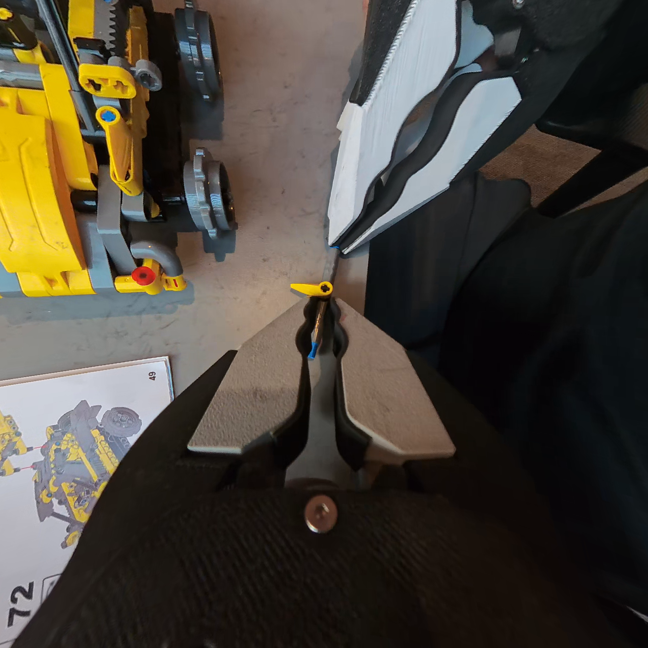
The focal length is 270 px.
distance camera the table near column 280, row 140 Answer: The table near column 280, row 140 sits 16.6cm from the camera.
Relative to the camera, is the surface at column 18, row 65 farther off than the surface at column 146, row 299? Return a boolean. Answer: false
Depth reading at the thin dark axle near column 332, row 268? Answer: In camera coordinates, the thin dark axle near column 332, row 268 has a depth of 15.9cm.
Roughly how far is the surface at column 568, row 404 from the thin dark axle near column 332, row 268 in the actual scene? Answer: The thin dark axle near column 332, row 268 lies at a distance from the surface at column 568, row 404 of about 17.3cm.
